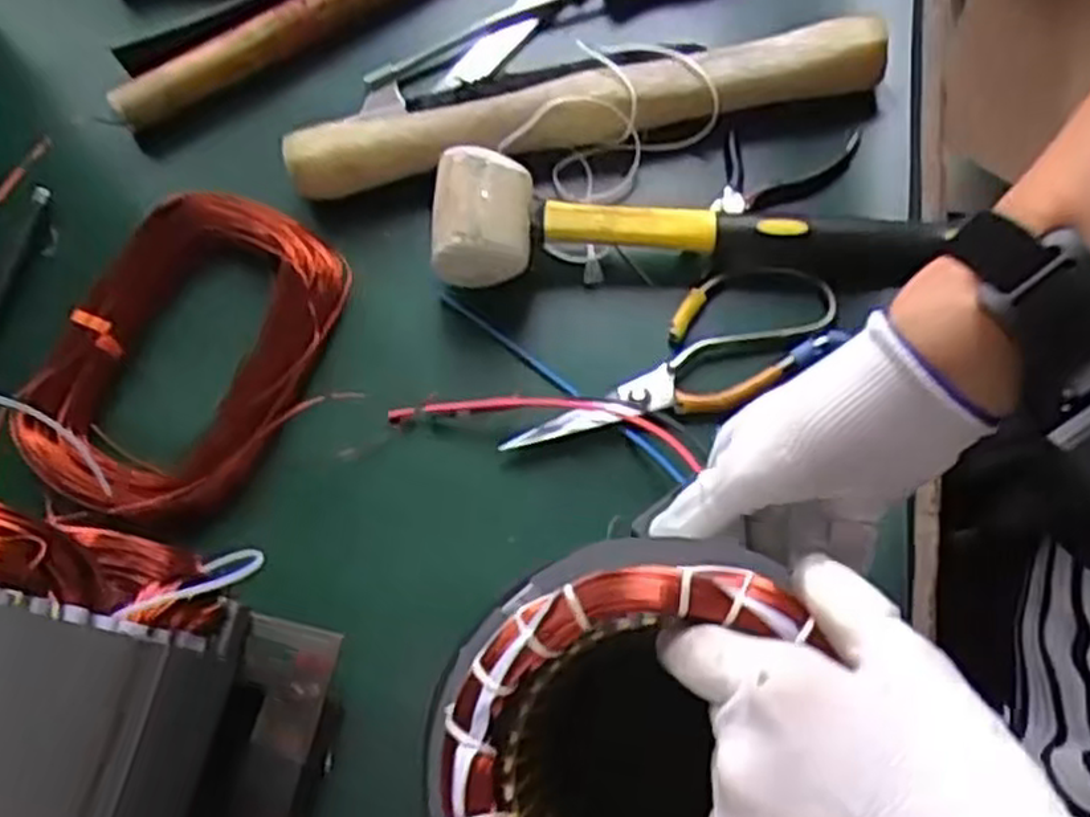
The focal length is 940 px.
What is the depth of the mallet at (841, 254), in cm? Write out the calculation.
Edges: (432, 224), (951, 227)
Actual size ≈ 26.6 cm
Apparent size = √((951 − 432)² + (227 − 224)²) = 519 px
Depth = focal length × actual size / apparent size = 940 × 26.6 / 519 = 48.2 cm
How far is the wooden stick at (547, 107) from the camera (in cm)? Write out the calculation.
Edges: (288, 172), (889, 46)
Actual size ≈ 33.0 cm
Apparent size = √((889 − 288)² + (172 − 46)²) = 614 px
Depth = focal length × actual size / apparent size = 940 × 33.0 / 614 = 50.5 cm
